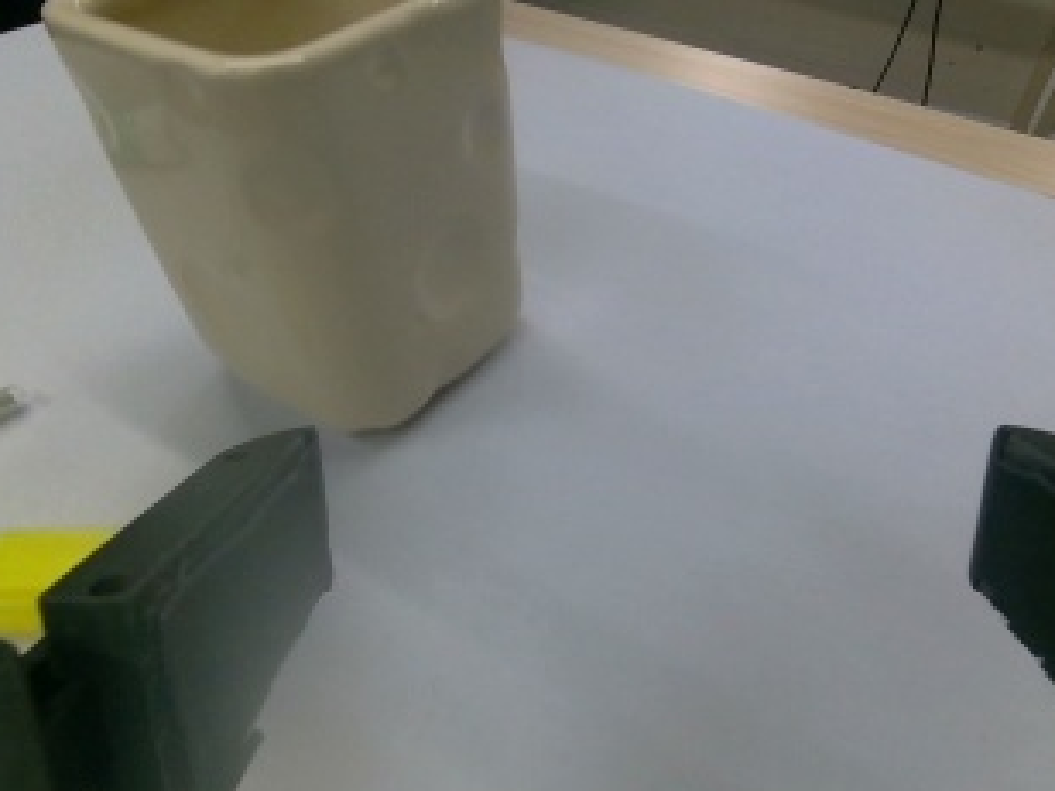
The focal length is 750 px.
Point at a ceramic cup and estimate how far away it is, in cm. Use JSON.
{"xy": [299, 118], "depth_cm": 14.0}
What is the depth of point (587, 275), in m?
0.266
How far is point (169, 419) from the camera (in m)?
0.219
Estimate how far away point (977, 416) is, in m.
0.218
